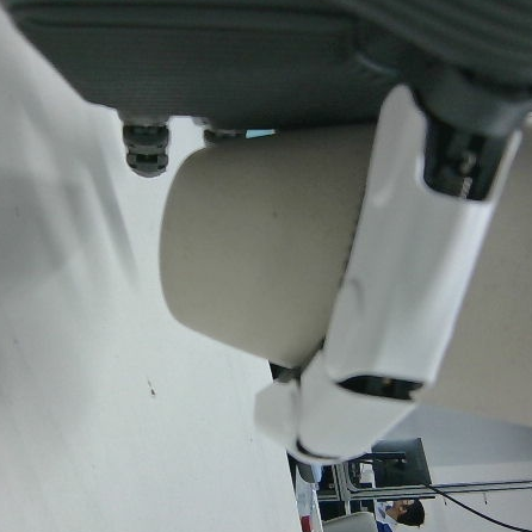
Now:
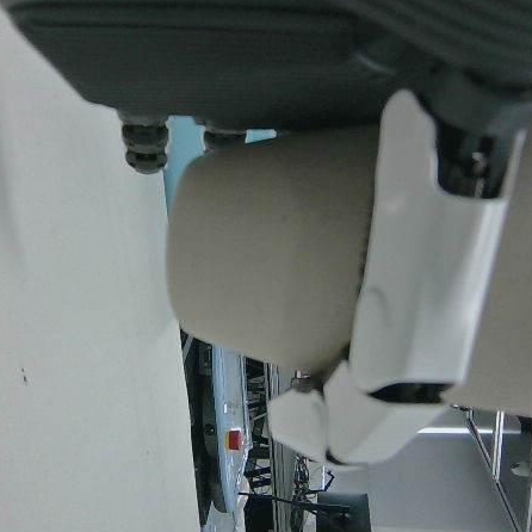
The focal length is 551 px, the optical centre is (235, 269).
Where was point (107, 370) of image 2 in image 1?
[212, 362]
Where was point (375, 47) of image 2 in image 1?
on the gripper
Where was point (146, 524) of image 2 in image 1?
[260, 514]
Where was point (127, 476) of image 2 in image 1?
[241, 470]
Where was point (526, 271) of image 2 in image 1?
moved
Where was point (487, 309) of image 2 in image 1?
moved
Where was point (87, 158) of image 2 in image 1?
hidden
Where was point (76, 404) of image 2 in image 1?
[194, 406]
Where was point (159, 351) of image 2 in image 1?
hidden
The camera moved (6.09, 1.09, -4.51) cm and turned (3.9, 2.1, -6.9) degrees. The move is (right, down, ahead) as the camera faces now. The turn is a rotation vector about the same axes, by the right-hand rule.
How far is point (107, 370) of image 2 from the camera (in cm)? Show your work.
Same point in image 1: (212, 362)
Lens distortion: small
With the camera's turn undone = (212, 362) rotated by (-3.9, -2.1, 6.9) degrees = (178, 397)
Disparity in x = 178 − 107 = 71 px
Pixels from centre = 178 − 235 = -57 px
Depth = (focal length × move right − pixels from centre × move ahead) / disparity = (551 × 6.09 − (-57) × (-4.51)) / 71 = (3355.59 − 257.07) / 71 = 3098.52 / 71 = 43.6 cm
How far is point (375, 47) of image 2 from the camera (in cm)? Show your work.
Same point in image 1: it moves with the camera, so can't triangulate
Depth ≈ 7.4 cm
